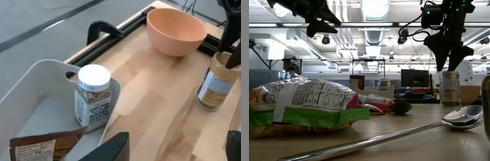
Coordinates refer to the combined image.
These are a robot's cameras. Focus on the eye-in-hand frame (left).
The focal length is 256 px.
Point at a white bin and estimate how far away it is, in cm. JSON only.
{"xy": [5, 130], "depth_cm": 34.8}
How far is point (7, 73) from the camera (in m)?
1.633
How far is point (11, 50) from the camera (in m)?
1.797
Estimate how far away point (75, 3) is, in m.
2.453
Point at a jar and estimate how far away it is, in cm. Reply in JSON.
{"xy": [216, 89], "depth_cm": 48.7}
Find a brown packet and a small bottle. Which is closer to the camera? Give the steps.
Brown packet: at (37, 155), depth ~ 27.9 cm
Small bottle: at (94, 95), depth ~ 36.0 cm
Depths: 27.9 < 36.0
Answer: brown packet
